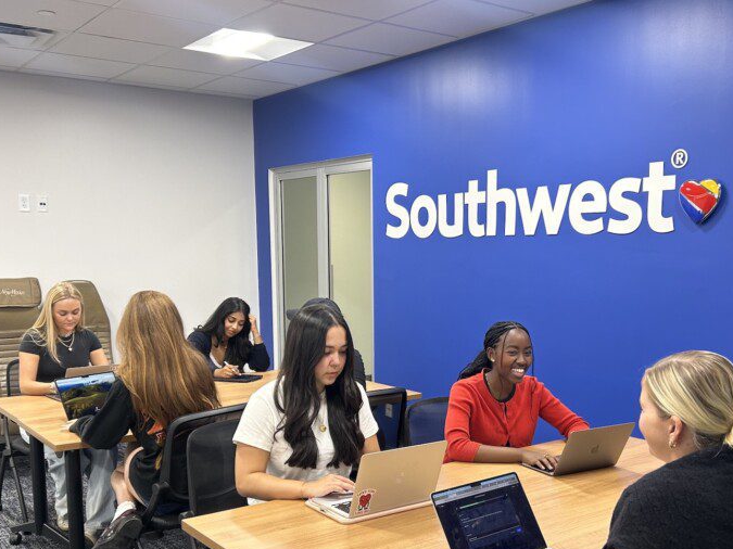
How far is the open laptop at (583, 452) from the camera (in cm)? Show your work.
Edges: (532, 469), (634, 424)
True span ≈ 38.6 cm
Span in pixels = sqrt((634 - 532)^2 + (469 - 424)^2) = 111 px
Focal length ≈ 790 px
Distance from the camera = focal length * true span / span in pixels = 790 * 38.6 / 111 = 274.7 cm
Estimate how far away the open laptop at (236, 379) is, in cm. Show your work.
Edges: (214, 379), (263, 378)
True span ≈ 28.8 cm
Span in pixels = sqrt((263 - 214)^2 + (379 - 378)^2) = 49 px
Distance from the camera = focal length * true span / span in pixels = 790 * 28.8 / 49 = 464.3 cm
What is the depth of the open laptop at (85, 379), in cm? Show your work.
Edges: (54, 387), (114, 366)
True span ≈ 30.3 cm
Span in pixels = sqrt((114 - 54)^2 + (387 - 366)^2) = 64 px
Distance from the camera = focal length * true span / span in pixels = 790 * 30.3 / 64 = 374.0 cm
